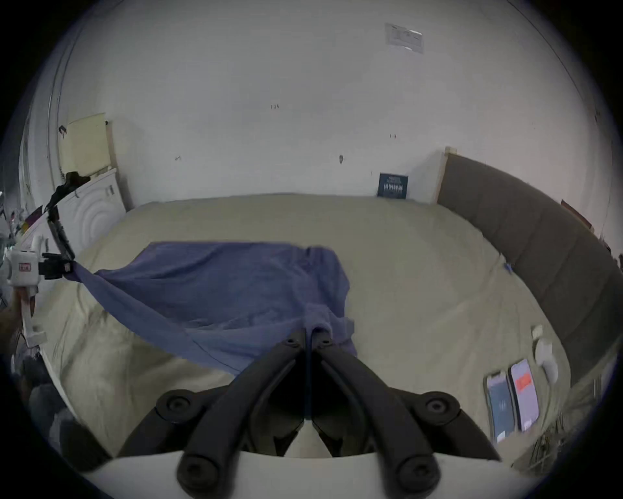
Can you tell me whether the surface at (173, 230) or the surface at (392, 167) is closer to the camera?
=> the surface at (173, 230)
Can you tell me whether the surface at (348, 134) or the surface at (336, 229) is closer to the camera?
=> the surface at (336, 229)
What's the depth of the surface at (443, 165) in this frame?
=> roughly 80 centimeters
